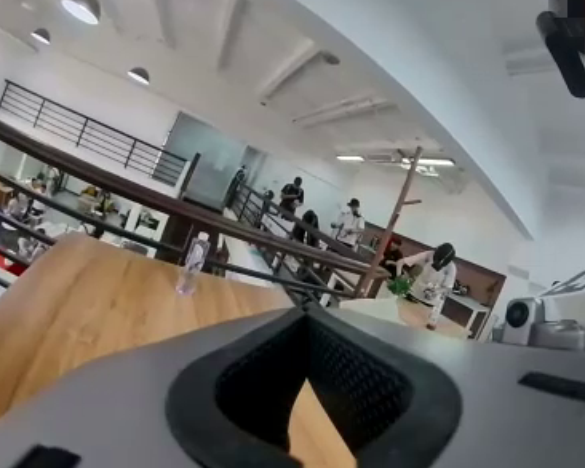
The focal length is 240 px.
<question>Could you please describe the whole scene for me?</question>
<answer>This is a bright, white-walled indoor space with dark railings and lights hanging from the ceiling, seen at a tilt. Several people are standing in the background, and a wooden surface with a clear bottle on it is closer to the camera. Part of a grey and black device fills the bottom of the view.</answer>
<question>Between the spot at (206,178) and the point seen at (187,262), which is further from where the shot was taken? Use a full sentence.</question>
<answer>Measured from the camera, the farther of the point seen at (187,262) and the spot at (206,178) is the spot at (206,178).</answer>
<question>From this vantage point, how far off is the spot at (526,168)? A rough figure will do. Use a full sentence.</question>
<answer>The spot at (526,168) is at a depth of 7 ft.</answer>
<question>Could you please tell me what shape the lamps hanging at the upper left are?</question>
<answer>They are rounded, like domes.</answer>
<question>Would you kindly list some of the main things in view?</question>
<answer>Bottle, wooden table, railings, people, green plant, ceiling lights</answer>
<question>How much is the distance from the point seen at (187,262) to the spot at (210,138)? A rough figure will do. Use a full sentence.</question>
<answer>Measured point to point, the point seen at (187,262) and the spot at (210,138) are 22 ft apart.</answer>
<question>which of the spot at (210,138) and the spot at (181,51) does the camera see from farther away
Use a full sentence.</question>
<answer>Between the spot at (210,138) and the spot at (181,51), the more distant from the lens is the spot at (210,138).</answer>
